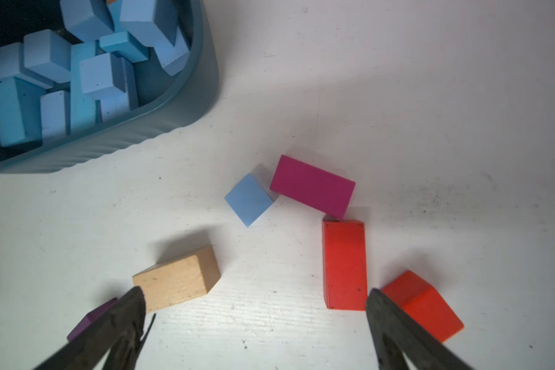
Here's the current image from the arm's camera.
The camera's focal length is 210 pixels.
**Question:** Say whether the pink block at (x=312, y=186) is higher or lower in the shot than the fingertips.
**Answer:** Higher

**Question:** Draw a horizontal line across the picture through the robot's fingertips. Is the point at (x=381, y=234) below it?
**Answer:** No

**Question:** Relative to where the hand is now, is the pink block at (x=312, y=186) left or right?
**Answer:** Right

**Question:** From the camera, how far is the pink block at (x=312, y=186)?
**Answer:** 16.5cm

